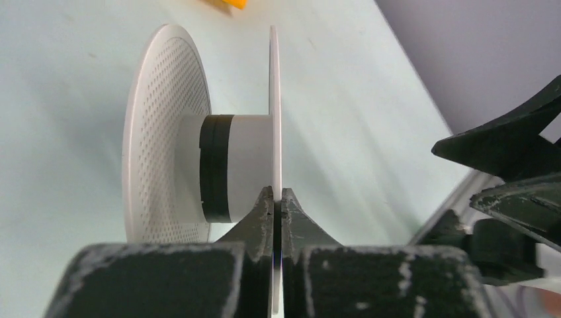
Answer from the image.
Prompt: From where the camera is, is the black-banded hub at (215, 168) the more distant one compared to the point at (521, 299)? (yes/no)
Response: no

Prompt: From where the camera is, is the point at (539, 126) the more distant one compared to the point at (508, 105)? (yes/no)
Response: no

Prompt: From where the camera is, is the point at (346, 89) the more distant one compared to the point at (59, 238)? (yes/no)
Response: yes

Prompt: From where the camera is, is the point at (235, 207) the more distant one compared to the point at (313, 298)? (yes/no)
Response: yes

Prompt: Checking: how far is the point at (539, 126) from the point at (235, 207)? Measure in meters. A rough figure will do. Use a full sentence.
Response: The distance from the point at (539, 126) to the point at (235, 207) is 0.27 m.

